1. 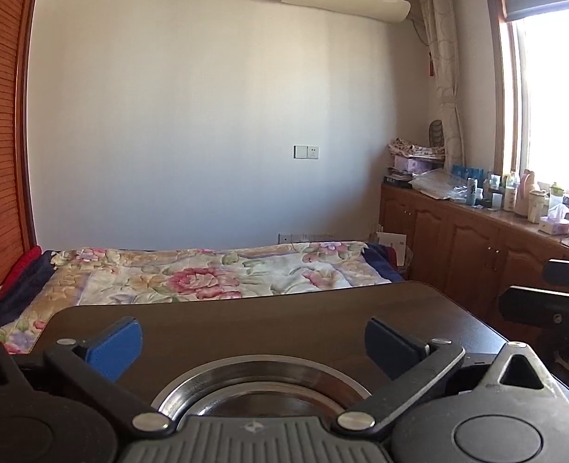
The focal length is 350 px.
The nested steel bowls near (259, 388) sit 0.3 metres from the camera.
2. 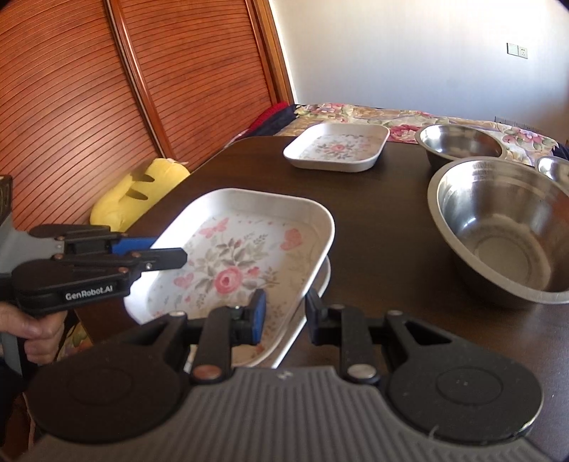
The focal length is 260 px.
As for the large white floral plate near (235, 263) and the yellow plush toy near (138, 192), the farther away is the yellow plush toy.
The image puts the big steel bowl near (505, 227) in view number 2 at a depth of 0.2 metres.
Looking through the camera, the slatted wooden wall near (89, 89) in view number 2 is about 0.6 metres away.
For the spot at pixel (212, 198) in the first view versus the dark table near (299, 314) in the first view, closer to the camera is the dark table near (299, 314) in the first view.
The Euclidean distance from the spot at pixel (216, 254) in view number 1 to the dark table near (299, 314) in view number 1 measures 1.0 metres.
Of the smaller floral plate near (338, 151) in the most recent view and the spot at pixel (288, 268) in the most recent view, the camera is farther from the smaller floral plate near (338, 151) in the most recent view.
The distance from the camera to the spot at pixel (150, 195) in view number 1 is 2.1 metres.
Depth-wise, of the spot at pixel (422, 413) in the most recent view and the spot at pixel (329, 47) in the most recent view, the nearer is the spot at pixel (422, 413) in the most recent view.
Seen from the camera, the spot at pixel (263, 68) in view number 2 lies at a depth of 1.2 metres.
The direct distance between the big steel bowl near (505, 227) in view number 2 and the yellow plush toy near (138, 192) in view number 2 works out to 0.8 metres.
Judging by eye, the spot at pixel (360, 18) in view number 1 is 2.1 metres from the camera.
